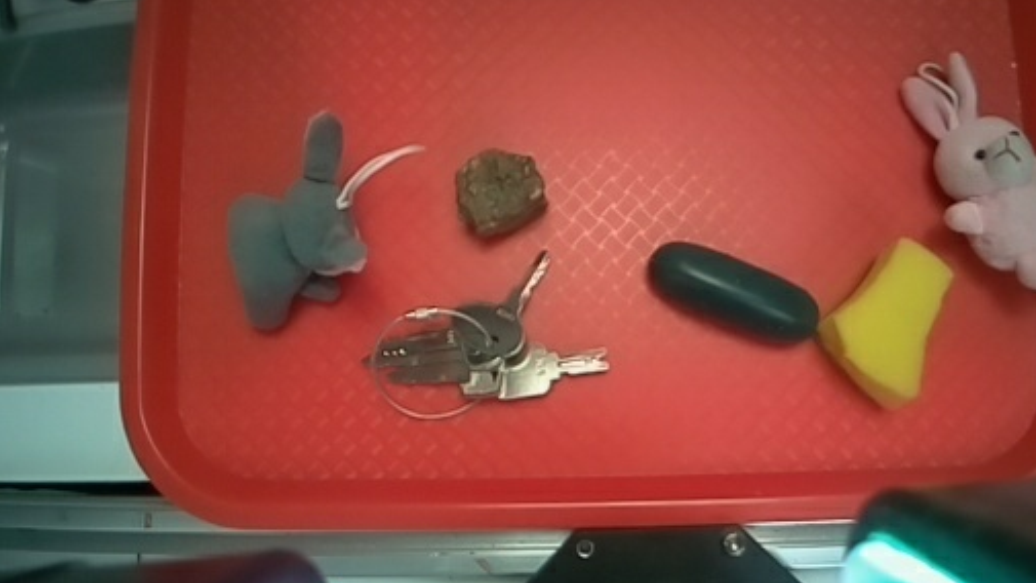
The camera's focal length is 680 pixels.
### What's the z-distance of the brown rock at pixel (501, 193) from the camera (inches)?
Maybe 10.5 in.

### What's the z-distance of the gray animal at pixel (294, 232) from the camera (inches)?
Maybe 9.9 in.

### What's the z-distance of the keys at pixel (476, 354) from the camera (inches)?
Maybe 11.0 in.

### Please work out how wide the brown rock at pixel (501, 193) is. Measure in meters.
Around 0.036 m, I'd say.

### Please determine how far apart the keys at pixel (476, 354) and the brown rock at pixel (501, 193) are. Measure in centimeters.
Looks like 6.6 cm.

